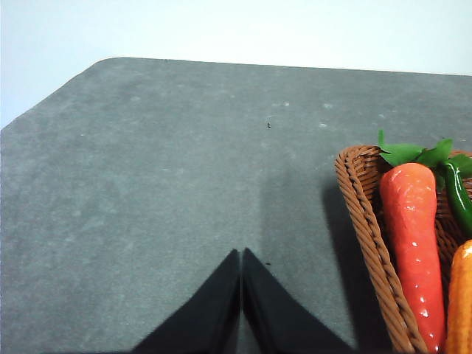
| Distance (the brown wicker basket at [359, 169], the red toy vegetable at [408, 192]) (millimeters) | 52 |
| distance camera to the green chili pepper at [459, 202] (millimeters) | 278 |
